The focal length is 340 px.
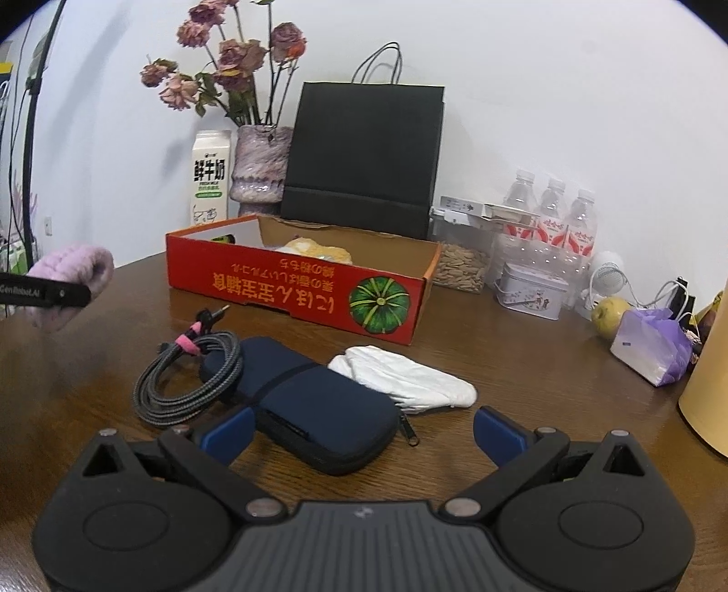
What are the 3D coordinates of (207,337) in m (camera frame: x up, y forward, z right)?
(-0.007, 0.233, -0.118)

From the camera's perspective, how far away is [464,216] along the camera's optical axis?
1.573 feet

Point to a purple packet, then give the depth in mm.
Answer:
[651,346], 324 mm

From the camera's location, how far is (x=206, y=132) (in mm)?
513

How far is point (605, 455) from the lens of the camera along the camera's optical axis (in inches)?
2.63

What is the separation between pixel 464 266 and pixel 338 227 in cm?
21.3

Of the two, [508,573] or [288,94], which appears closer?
[508,573]

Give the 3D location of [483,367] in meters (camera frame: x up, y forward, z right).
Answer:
(-0.038, 0.316, 0.116)

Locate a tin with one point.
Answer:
(533, 292)

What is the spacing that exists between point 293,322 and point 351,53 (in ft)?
1.868

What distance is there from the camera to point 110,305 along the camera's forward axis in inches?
12.96

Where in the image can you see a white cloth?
(405, 376)

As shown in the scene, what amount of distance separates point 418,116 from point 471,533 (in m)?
0.534

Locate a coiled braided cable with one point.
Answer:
[191, 378]

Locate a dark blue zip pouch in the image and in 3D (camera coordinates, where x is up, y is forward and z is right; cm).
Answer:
[319, 401], at (-4.3, 19.5, -2.7)

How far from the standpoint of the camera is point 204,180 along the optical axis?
52.4 cm

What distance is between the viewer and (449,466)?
19.5cm

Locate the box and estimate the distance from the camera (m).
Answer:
(296, 285), 0.339 m

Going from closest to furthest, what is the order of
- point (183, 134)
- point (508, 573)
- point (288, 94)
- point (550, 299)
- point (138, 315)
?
1. point (508, 573)
2. point (138, 315)
3. point (550, 299)
4. point (288, 94)
5. point (183, 134)

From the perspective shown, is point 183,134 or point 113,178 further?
point 113,178

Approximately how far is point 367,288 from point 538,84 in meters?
0.540

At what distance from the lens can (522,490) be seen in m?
0.063

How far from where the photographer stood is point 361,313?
0.333m
